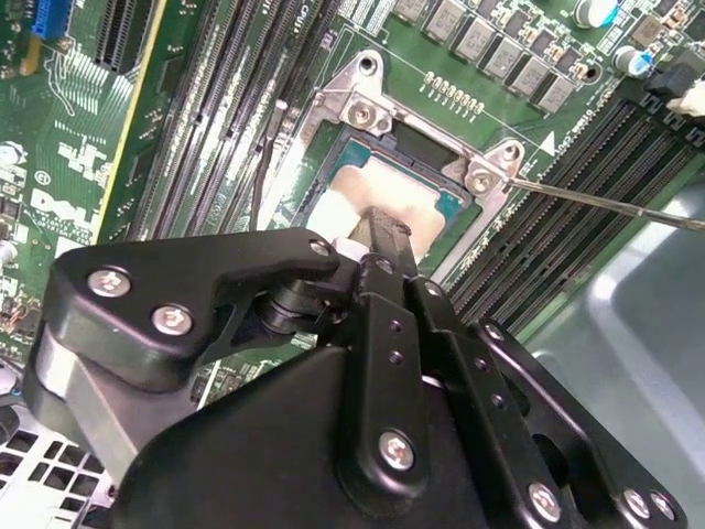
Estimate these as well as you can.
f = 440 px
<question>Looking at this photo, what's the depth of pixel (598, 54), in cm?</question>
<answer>13.4 centimetres</answer>
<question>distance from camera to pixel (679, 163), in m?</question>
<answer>0.150 metres</answer>
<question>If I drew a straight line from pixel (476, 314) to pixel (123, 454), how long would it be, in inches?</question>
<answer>6.0 inches</answer>
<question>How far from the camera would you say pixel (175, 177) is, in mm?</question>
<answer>153 millimetres</answer>
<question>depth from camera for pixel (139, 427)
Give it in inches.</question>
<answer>2.5 inches</answer>
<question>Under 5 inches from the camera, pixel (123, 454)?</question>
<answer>yes</answer>
